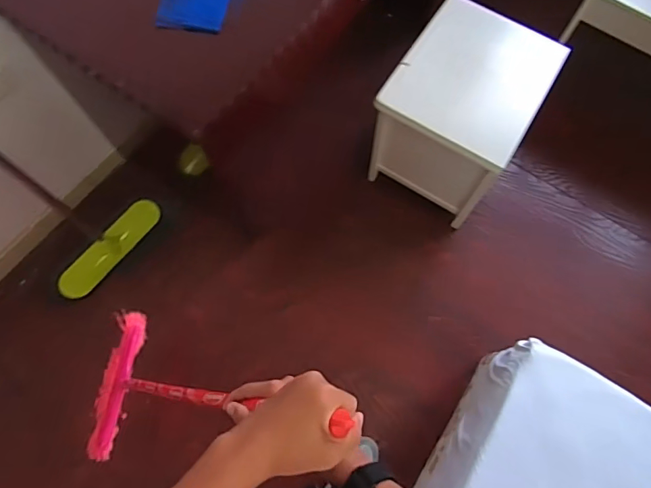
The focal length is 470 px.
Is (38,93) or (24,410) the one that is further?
(24,410)

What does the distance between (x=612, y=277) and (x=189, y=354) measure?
1468mm

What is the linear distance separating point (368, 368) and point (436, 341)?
0.771ft

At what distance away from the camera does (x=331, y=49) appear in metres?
1.455

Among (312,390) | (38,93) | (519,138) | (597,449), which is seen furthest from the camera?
(38,93)

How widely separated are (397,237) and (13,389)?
1.276 meters

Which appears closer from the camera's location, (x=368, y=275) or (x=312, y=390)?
(x=312, y=390)

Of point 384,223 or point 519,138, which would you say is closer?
point 519,138

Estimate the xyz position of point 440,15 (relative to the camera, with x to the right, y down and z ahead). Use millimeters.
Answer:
(336, -666, 1280)

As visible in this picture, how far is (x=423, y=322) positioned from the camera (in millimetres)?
1541

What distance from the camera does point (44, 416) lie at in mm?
1556

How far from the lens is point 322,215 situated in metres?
1.627

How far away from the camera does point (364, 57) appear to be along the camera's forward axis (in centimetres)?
151.6

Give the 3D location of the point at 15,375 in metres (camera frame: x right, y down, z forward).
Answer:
(-0.932, 0.389, 1.527)

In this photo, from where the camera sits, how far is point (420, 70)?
1.240 m

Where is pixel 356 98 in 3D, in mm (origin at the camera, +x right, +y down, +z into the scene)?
(111, -503, 1557)

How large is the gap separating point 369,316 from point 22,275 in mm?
1130

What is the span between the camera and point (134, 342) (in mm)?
1266

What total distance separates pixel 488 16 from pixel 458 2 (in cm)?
9.7

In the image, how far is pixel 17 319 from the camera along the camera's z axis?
5.101 feet

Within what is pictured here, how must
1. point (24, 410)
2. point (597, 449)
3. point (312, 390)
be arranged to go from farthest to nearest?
point (24, 410) > point (597, 449) > point (312, 390)

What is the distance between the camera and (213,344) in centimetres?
151.9

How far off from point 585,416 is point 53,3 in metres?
1.524
